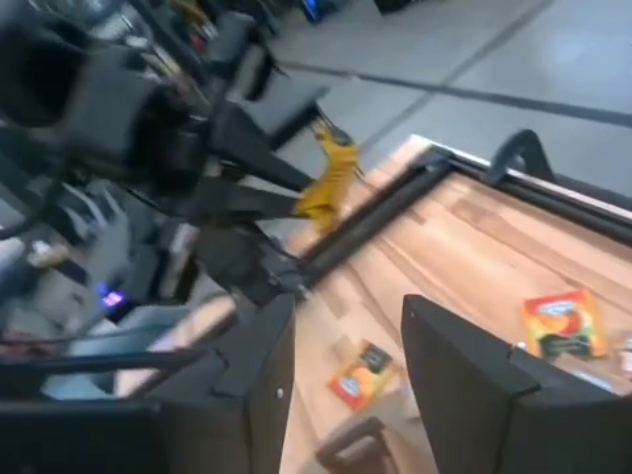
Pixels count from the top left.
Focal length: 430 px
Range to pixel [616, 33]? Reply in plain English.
The camera's distance to pixel [616, 33] comes out to 2.20 m.
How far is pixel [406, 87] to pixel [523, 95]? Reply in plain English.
A string stretched from pixel [406, 87] to pixel [523, 95] would measure 1.08 m.
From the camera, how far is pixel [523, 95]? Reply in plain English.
The camera sees pixel [523, 95] at a depth of 2.28 m.
